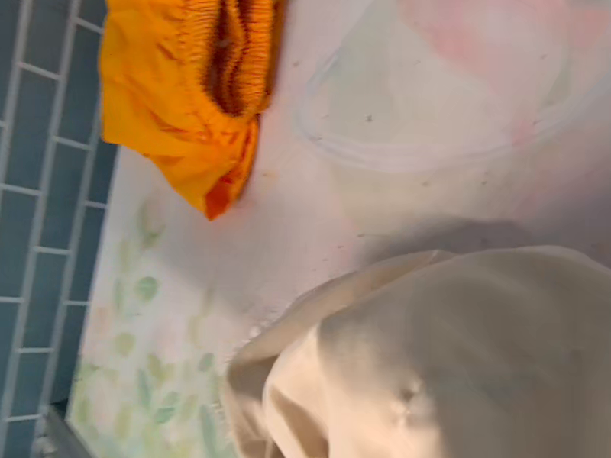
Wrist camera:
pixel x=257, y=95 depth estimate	48.0 centimetres
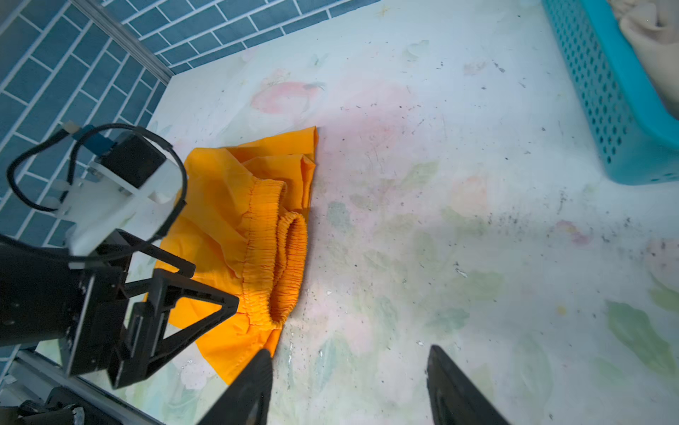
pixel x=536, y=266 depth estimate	22.2 centimetres
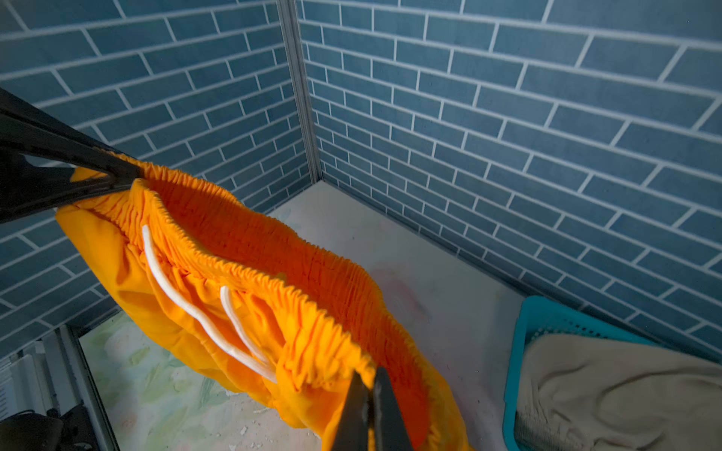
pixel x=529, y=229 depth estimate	53.5 centimetres
